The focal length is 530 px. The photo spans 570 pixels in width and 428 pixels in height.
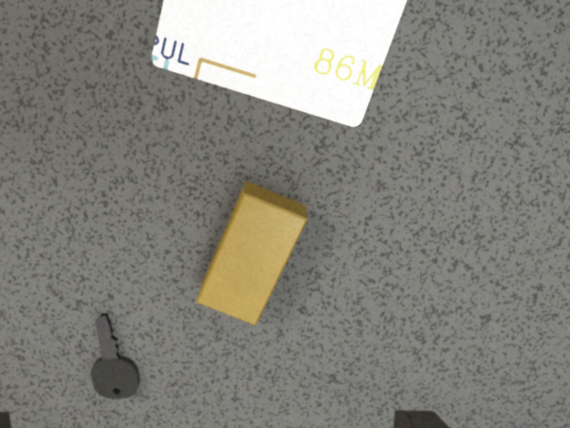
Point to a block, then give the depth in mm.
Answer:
(252, 252), 212 mm

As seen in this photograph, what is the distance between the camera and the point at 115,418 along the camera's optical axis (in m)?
0.263

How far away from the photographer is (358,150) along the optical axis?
0.217 m

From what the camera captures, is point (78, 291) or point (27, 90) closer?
point (27, 90)

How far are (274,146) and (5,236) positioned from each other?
0.418ft

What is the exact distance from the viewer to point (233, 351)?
0.249 metres

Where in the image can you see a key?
(113, 365)

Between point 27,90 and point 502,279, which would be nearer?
point 27,90

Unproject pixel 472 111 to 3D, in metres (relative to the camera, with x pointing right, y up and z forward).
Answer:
(0.073, 0.040, 0.212)

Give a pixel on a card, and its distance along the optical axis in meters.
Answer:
[283, 44], 0.201 meters

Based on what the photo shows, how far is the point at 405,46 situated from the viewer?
0.203 meters

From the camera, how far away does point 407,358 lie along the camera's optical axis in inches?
9.90

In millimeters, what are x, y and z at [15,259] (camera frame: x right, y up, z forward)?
(-123, -21, 231)

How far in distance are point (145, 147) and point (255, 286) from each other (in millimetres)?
73

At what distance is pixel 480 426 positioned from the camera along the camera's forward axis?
26.5 centimetres

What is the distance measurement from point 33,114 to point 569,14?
0.687 ft

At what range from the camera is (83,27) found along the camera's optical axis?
0.199 metres

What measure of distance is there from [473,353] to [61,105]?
0.213 m

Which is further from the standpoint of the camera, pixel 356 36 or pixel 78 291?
pixel 78 291

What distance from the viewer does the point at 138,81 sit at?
0.206m
